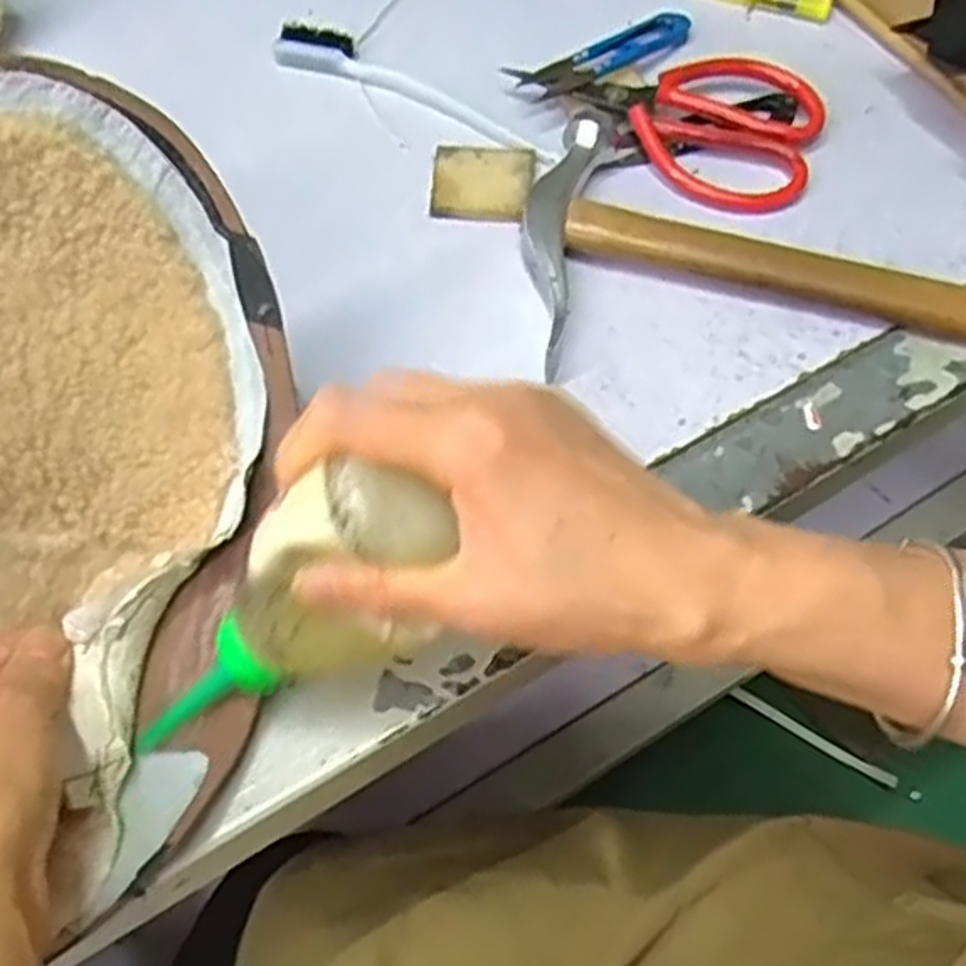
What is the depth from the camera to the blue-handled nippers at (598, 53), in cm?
50.7
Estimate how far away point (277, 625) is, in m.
0.28
